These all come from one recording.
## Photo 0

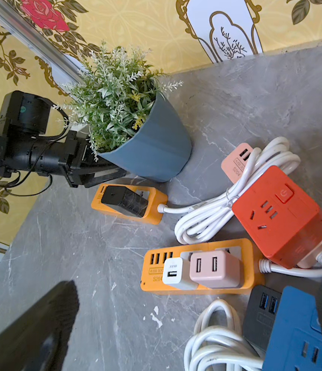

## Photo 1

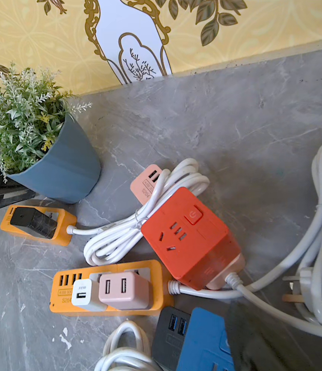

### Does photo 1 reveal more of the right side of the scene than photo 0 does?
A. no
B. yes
B.

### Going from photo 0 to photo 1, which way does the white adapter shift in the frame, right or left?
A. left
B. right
A.

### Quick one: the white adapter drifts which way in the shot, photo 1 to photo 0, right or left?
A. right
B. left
A.

